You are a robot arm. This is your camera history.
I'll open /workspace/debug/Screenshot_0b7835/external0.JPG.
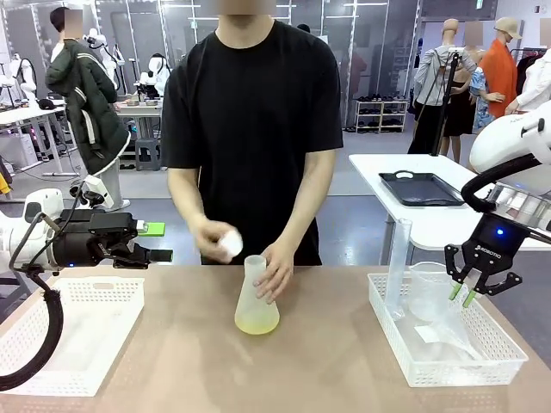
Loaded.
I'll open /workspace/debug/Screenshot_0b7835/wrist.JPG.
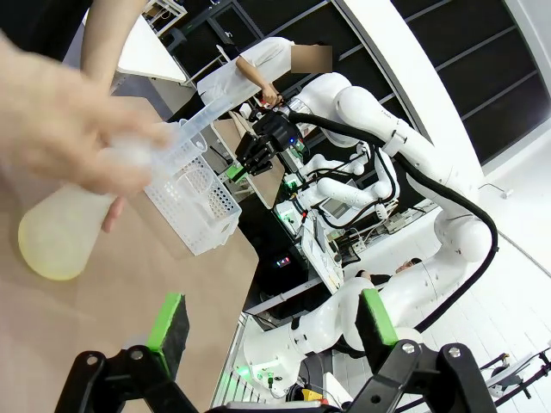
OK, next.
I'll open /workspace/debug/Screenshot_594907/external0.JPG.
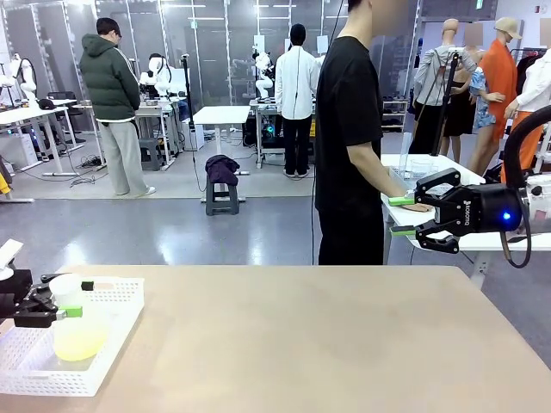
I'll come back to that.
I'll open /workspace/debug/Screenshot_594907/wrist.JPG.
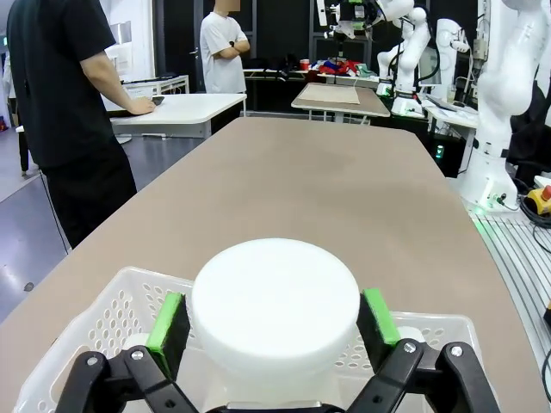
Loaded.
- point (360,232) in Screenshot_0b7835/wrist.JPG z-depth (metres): 4.45
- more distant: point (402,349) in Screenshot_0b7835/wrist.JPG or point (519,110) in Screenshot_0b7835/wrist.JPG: point (519,110) in Screenshot_0b7835/wrist.JPG
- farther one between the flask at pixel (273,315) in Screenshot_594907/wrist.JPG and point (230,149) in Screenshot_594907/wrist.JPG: point (230,149) in Screenshot_594907/wrist.JPG
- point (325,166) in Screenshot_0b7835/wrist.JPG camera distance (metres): 2.50
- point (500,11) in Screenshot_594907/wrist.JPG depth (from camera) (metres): 2.75
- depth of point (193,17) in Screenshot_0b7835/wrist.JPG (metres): 4.33
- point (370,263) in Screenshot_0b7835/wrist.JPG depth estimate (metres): 4.22
